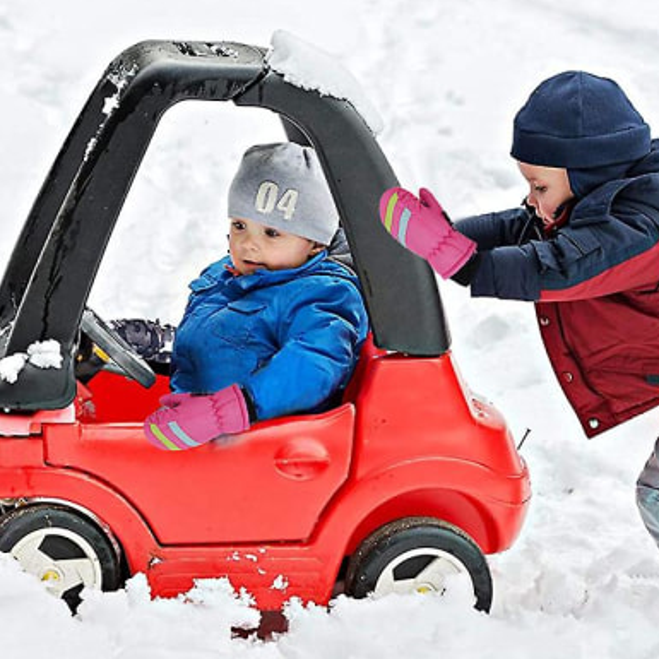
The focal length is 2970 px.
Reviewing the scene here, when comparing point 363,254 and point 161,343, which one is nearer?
point 363,254

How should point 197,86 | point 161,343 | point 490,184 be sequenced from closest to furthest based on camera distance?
point 197,86
point 161,343
point 490,184

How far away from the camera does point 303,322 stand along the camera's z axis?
5603 mm

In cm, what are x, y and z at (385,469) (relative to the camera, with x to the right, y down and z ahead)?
(10, 26, 551)

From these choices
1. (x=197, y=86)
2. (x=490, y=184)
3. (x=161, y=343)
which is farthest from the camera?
(x=490, y=184)

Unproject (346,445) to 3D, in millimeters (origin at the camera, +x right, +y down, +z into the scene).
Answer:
(32, 216, 5503)

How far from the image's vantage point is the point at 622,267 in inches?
212

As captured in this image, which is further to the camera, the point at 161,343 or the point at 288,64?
the point at 161,343

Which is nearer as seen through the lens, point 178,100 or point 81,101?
point 178,100

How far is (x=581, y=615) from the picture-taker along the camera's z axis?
19.0 ft

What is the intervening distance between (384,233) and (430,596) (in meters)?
0.68

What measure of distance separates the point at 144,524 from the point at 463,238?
80 cm

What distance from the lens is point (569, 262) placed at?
17.4 ft

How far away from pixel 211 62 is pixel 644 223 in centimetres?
89

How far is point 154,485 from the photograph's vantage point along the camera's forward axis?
213 inches

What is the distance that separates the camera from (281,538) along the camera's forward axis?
18.2ft

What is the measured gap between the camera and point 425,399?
554cm

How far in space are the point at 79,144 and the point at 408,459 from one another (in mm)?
896

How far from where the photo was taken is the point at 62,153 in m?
5.17

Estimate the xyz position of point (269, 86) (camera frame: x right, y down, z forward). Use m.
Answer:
(-0.10, -0.42, 5.12)

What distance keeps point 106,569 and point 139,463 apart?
21 cm

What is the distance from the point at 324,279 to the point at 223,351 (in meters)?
0.27

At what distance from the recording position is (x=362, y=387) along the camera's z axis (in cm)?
554
